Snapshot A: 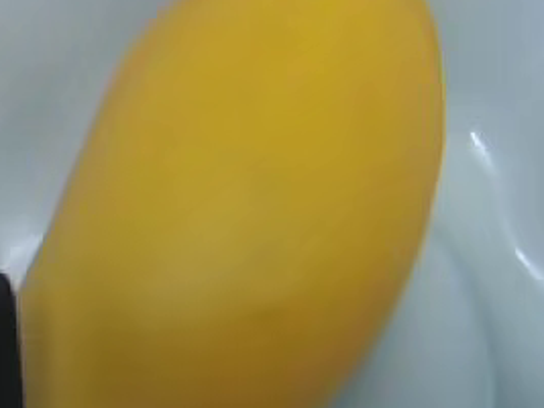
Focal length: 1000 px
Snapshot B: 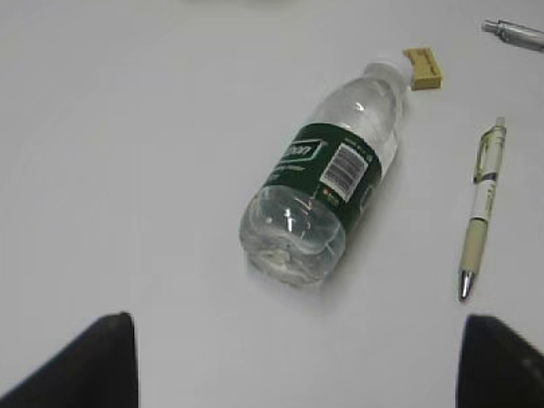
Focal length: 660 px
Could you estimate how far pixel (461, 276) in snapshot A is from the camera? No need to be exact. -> In camera coordinates, pixel (461, 276) in snapshot A has a depth of 220 mm.
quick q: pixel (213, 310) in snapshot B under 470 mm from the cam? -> yes
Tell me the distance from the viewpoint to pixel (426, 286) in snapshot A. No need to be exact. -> Relative to the camera, pixel (426, 286) in snapshot A sits at a depth of 219 mm.
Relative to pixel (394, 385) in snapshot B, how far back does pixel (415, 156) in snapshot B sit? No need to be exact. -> The difference in camera distance, pixel (415, 156) in snapshot B minus pixel (394, 385) in snapshot B, is 91 mm.
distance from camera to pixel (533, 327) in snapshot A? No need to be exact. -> The z-distance from the camera to pixel (533, 327) in snapshot A is 216 mm.
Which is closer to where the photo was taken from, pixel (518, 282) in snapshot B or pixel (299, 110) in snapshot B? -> Checking pixel (518, 282) in snapshot B against pixel (299, 110) in snapshot B, the one with less depth is pixel (518, 282) in snapshot B.
